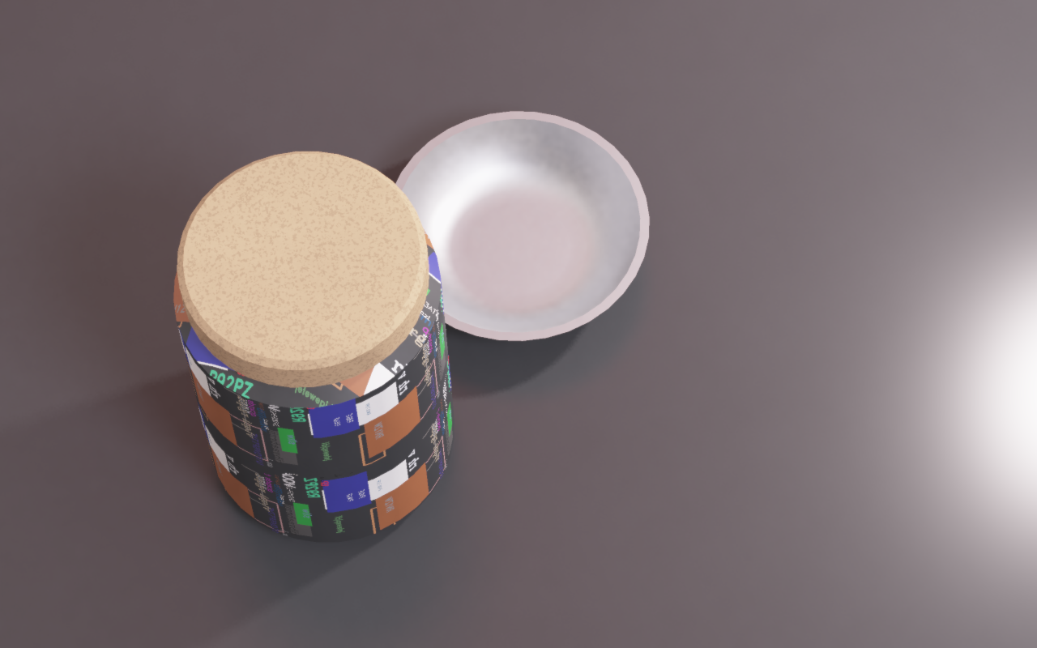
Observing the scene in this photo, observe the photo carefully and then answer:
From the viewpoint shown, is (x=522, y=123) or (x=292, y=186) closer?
(x=292, y=186)

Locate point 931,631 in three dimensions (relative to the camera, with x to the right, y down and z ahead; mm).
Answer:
(129, 96, 983)

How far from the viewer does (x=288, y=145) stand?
1072 millimetres

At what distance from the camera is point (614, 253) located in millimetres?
1038

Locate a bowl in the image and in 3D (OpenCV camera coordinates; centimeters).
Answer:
[527,223], at (0.3, -3.4, 105.1)

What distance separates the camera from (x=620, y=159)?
1.042m

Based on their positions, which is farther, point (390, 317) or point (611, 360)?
point (611, 360)

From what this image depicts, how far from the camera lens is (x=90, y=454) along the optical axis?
3.343 feet

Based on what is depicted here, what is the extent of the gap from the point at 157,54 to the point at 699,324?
21.4 cm

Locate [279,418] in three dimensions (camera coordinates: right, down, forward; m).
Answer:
(-0.070, 0.028, 0.919)

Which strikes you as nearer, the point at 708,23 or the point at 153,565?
the point at 153,565

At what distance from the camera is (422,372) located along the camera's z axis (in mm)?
932

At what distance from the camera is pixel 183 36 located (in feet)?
3.587

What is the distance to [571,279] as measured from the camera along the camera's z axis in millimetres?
1040

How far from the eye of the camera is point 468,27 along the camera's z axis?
1.092m

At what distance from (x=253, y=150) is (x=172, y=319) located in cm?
6.9

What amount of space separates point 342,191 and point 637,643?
0.176 metres

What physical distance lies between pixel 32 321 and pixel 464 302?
0.471 ft
